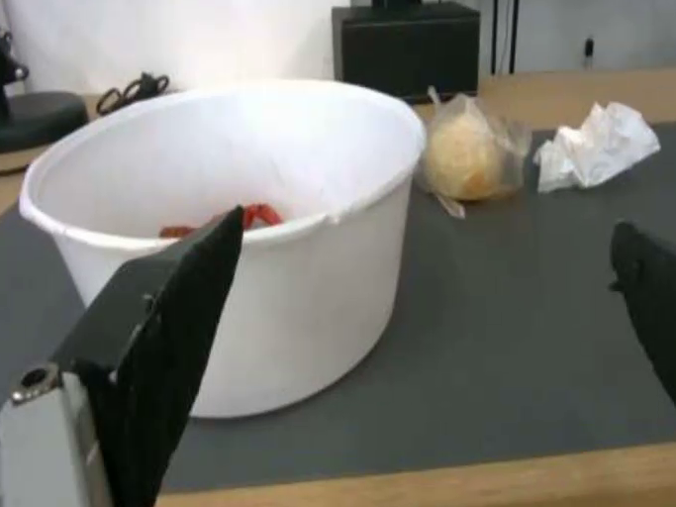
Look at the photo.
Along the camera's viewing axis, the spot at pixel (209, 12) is 0.780 m out.
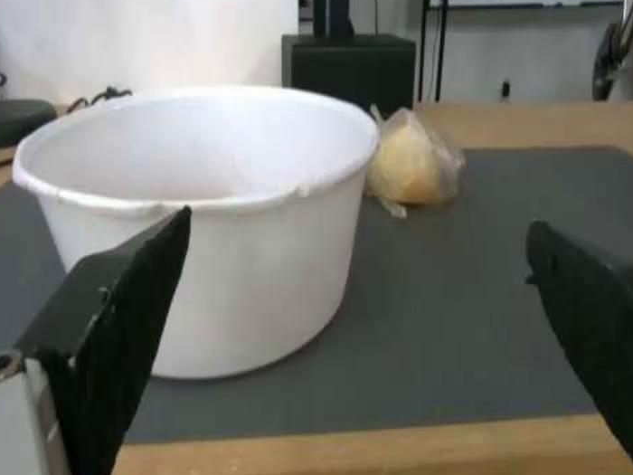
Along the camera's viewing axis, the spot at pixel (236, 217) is 0.209 m out.
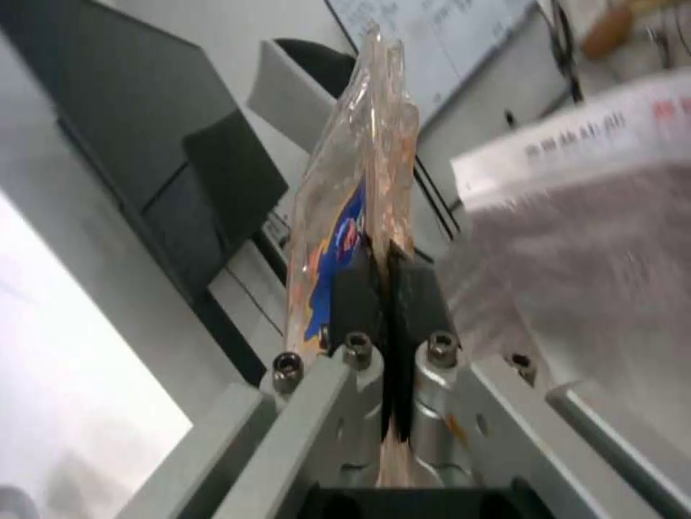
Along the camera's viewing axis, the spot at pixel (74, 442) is 0.795 m out.
